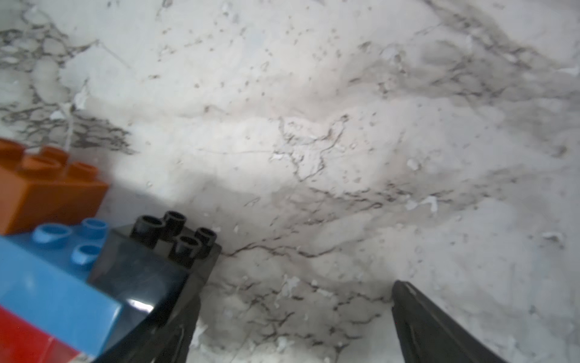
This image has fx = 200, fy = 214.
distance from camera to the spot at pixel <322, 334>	3.8 in
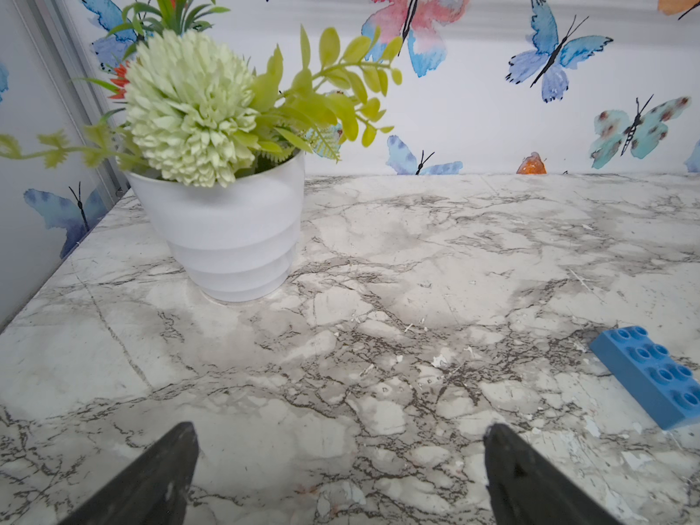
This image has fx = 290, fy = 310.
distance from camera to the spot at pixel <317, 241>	12.8 in
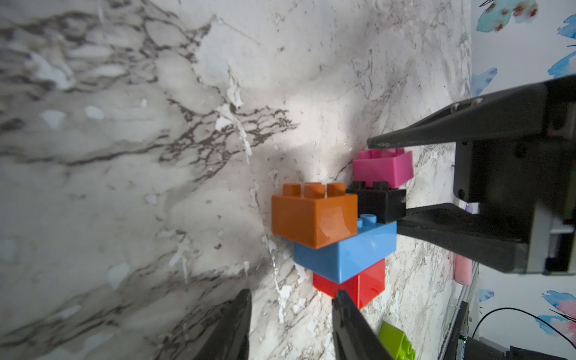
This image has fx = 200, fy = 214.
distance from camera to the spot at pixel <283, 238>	4.4 in
